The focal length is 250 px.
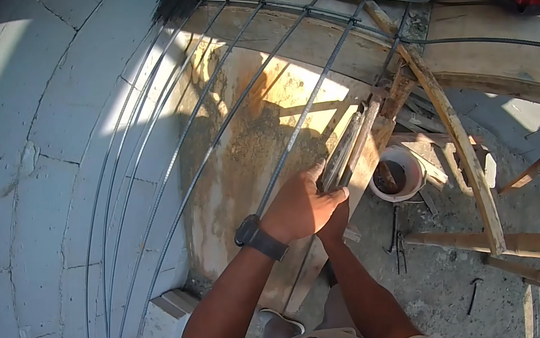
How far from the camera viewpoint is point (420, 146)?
4.259 feet

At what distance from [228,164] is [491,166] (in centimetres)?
143.6

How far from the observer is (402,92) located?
463mm

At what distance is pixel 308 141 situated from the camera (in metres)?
0.724

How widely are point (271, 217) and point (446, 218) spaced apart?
4.583ft

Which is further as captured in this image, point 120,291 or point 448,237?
point 120,291

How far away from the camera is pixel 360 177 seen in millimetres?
703

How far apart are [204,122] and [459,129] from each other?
781mm

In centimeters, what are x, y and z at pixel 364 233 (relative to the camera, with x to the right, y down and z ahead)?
(52.4, 35.3, 125.0)

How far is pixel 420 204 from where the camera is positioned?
48.68 inches

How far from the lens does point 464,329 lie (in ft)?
3.174

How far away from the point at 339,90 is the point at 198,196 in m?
0.752

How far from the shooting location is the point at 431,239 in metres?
0.876

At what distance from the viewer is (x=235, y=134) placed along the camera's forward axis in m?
0.825

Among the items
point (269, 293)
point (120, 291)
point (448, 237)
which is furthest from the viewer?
point (269, 293)

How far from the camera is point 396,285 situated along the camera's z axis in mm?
1153

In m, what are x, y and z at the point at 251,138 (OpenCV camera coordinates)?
(-0.063, -0.102, 0.808)

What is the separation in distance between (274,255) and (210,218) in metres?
0.864

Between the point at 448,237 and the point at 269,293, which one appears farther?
the point at 269,293

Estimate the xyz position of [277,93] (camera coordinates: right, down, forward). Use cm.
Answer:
(2.0, -22.4, 70.8)

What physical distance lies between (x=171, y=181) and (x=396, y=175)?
1.152m

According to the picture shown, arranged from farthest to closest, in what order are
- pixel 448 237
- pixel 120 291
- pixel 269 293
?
pixel 269 293
pixel 120 291
pixel 448 237
